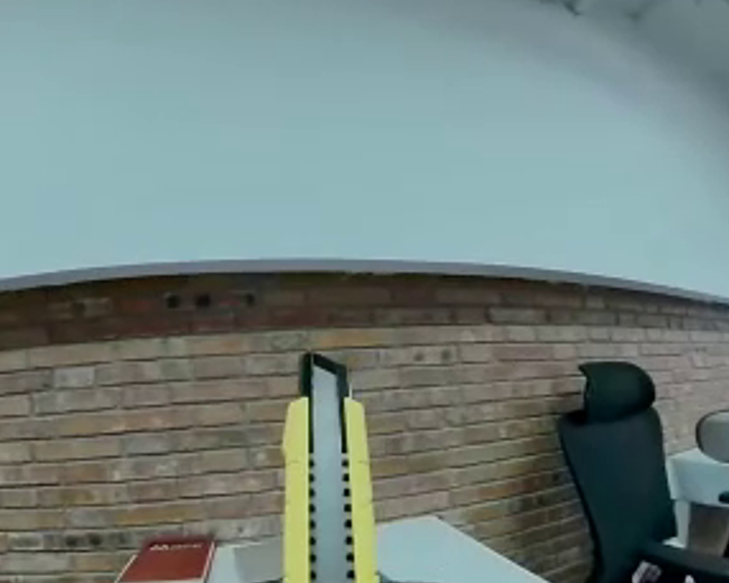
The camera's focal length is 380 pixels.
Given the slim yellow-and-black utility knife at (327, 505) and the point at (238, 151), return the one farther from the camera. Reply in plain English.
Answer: Between the slim yellow-and-black utility knife at (327, 505) and the point at (238, 151), the more distant from the lens is the point at (238, 151).
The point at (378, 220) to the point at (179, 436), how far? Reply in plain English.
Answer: distance from the point at (378, 220) to the point at (179, 436) is roughly 69.7 cm
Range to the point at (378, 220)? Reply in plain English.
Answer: From where the picture was taken, the point at (378, 220) is about 93.9 cm away.
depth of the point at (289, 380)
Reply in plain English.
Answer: Measured from the camera, the point at (289, 380) is 90.6 cm away.
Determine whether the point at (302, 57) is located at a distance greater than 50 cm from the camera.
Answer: yes
